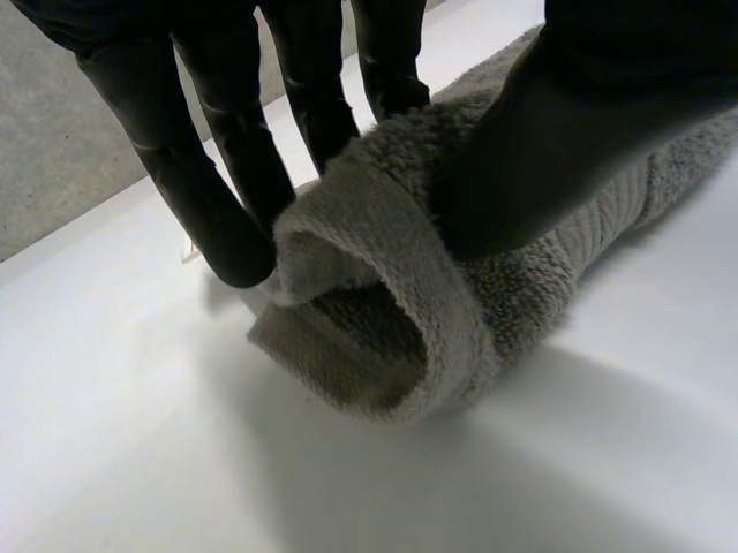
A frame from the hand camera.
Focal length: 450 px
1. Depth of pixel (x=73, y=98) from the viewer (centimeters)? A rough figure will do. Number only.
56
2. What distance is there between pixel (x=13, y=187) and pixel (x=111, y=166) (centimeters)? A rough figure will do. Number only.
11
3. Which sits closer to the camera, pixel (x=17, y=91) or pixel (x=619, y=250), in this frame?
pixel (x=619, y=250)
4. Estimate the distance from the camera to pixel (x=75, y=194). Measure in centimeters. A rough figure will do. Number only.
58
